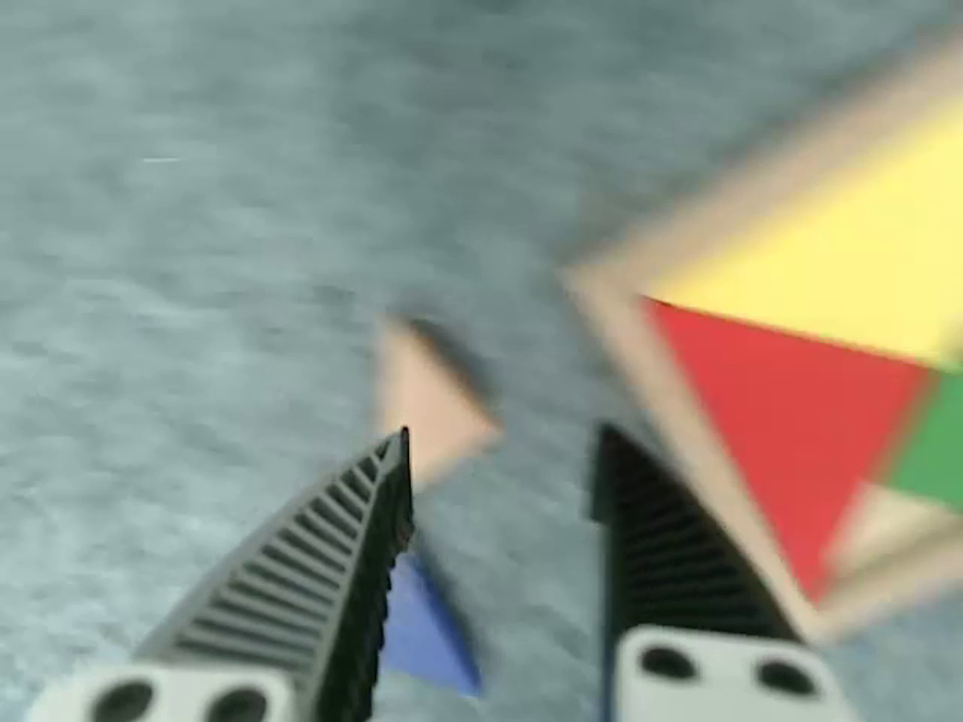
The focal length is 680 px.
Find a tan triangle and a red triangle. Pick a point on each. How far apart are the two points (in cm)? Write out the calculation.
Tan triangle: at (426, 399), depth ≈ 15.0 cm
Red triangle: at (807, 412), depth ≈ 15.4 cm
Gap across the image ≈ 8.6 cm
Depth gap = 15.4 - 15.0 = 0.4 cm
Distance = √(gap across the image² + depth gap²) = √(8.6² + 0.4²) = 8.6 cm
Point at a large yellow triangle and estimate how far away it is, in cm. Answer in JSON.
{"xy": [853, 263], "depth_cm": 14.0}
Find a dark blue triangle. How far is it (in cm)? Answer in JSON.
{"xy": [426, 646], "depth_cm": 17.8}
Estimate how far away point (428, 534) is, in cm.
17.6
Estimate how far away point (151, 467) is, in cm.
16.5
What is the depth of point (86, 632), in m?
0.186
